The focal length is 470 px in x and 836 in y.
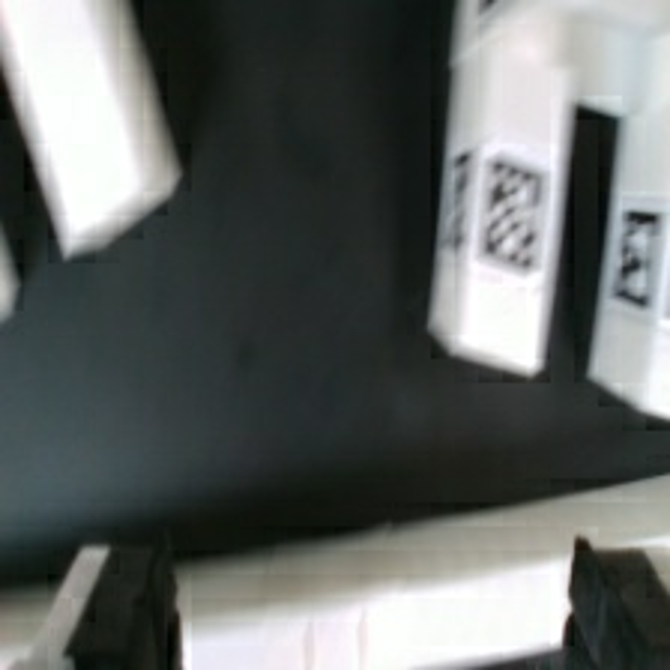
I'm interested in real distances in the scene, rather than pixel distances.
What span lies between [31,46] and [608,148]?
210mm

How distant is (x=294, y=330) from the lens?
0.19 metres

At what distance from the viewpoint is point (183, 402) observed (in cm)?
19.2

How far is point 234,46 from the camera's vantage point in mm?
182

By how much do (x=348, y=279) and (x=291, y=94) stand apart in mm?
46

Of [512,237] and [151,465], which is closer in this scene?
[512,237]

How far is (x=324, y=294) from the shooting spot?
191mm

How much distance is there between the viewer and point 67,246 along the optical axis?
185mm

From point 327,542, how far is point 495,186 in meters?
0.10

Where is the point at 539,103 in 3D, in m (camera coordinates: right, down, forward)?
(0.068, -0.043, 0.160)

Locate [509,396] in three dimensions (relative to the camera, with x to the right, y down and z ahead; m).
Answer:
(0.071, 0.016, 0.198)

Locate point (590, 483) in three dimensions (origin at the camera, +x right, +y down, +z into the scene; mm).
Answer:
(107, 37, 203)

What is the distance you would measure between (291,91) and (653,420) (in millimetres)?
170

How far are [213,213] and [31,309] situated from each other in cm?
7.5

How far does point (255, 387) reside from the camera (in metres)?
0.19

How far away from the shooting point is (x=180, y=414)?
7.59 inches

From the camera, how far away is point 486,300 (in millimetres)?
164

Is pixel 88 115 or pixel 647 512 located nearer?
pixel 88 115

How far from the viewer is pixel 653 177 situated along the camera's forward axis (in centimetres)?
17.9

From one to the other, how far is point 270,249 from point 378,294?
0.146 ft
